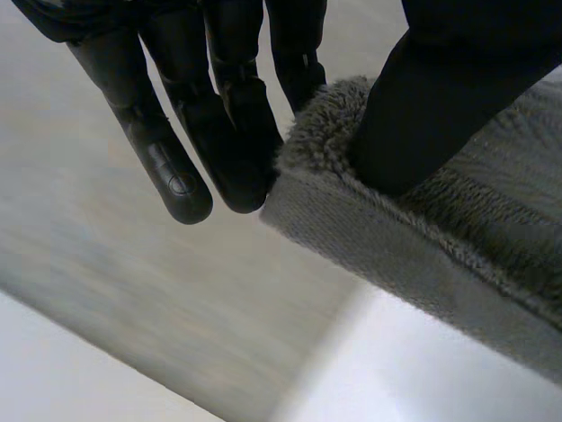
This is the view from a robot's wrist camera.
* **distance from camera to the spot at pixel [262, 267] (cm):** 55.8
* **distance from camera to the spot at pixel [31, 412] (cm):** 38.4
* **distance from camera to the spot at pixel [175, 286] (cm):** 54.5
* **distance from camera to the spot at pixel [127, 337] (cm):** 54.1
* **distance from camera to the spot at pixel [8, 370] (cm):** 41.1
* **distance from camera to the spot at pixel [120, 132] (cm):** 52.7
